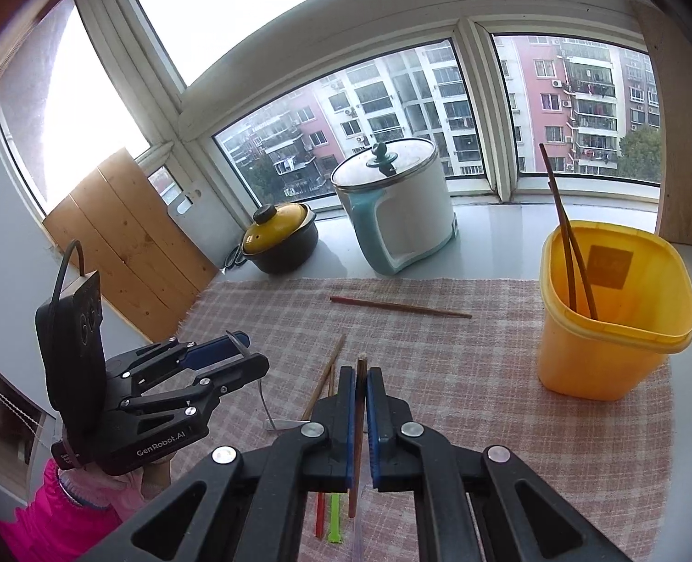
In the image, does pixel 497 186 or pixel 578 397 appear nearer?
pixel 578 397

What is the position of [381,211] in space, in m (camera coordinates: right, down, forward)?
(0.045, -0.091, 0.360)

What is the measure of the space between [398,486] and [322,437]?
0.026m

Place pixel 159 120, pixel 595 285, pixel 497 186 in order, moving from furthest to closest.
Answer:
pixel 159 120 → pixel 497 186 → pixel 595 285

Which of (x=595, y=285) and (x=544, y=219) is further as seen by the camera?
(x=544, y=219)

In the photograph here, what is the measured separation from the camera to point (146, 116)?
0.519 m

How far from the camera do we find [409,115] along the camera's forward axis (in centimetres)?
47.0

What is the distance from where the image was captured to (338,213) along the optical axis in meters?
0.655

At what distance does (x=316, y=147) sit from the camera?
0.601 m

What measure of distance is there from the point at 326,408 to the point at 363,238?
29.0cm

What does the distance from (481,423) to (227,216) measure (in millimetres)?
777

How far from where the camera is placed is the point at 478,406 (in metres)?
0.247

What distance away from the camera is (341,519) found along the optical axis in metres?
0.213

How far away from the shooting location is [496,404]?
9.40 inches

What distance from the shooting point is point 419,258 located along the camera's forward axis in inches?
16.79

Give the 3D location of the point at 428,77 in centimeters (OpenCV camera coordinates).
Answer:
(14.2, -36.9, 39.3)

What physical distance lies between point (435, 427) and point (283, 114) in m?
0.654

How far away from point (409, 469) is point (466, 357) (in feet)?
0.857

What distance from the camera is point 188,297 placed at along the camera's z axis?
0.649 m

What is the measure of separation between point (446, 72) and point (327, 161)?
33.8 cm

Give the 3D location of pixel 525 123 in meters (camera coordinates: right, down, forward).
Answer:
(0.317, -0.293, 0.374)

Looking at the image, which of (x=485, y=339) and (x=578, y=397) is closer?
(x=578, y=397)

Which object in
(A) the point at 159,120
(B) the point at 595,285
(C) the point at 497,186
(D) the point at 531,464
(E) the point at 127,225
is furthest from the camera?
(A) the point at 159,120
